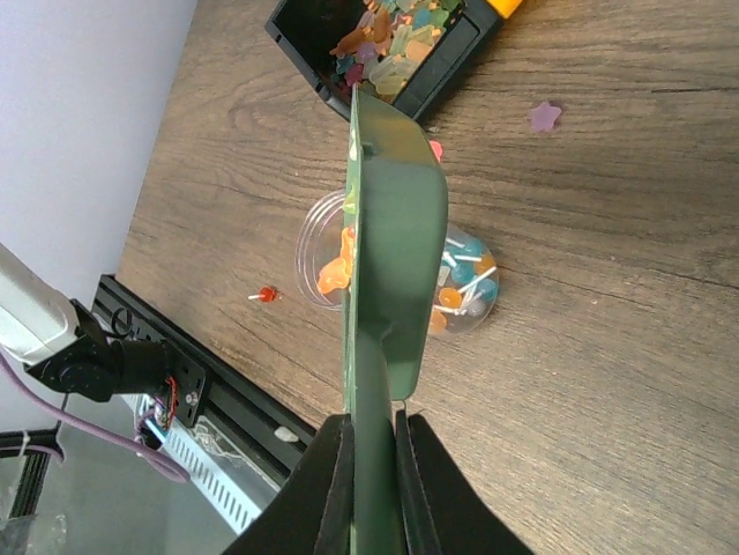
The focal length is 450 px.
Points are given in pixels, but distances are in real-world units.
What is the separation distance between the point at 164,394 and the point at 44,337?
0.161m

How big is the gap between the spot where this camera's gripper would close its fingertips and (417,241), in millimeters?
46

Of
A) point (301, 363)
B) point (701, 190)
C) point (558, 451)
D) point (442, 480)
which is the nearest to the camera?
point (442, 480)

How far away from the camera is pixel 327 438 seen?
7.9cm

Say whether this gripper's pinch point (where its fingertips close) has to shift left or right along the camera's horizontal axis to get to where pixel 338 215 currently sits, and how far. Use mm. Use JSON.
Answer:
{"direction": "left", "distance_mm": 27}

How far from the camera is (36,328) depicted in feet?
1.353

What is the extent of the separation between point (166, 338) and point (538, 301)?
0.460 meters

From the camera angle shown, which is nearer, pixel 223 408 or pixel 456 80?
pixel 456 80

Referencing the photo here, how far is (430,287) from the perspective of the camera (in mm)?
114

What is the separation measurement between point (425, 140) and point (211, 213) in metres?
0.489

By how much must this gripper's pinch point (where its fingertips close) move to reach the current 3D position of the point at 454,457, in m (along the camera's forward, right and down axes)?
(0.210, 0.058, 0.088)

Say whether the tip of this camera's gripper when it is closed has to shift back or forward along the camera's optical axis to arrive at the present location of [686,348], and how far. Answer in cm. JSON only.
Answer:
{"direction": "forward", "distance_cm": 13.8}

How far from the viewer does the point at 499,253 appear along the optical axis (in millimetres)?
309

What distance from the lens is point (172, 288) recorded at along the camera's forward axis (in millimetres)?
596

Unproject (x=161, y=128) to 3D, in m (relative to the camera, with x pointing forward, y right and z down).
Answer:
(0.712, -0.328, -0.236)

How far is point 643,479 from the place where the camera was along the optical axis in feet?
0.772

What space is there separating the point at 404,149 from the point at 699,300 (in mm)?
206

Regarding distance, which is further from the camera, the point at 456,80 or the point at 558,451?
the point at 456,80

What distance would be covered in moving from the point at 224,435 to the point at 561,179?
397 mm

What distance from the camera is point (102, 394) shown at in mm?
483

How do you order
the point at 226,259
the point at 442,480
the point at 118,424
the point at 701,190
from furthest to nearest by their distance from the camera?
the point at 118,424 > the point at 226,259 > the point at 701,190 > the point at 442,480

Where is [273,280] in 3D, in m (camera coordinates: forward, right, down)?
(0.464, -0.097, 0.003)

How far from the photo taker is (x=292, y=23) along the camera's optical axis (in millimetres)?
408

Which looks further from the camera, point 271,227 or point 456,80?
point 271,227

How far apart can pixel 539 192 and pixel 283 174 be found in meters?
0.281

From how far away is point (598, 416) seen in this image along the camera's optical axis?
0.254 meters

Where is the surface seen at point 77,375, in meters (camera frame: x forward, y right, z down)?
(0.453, -0.294, 0.099)
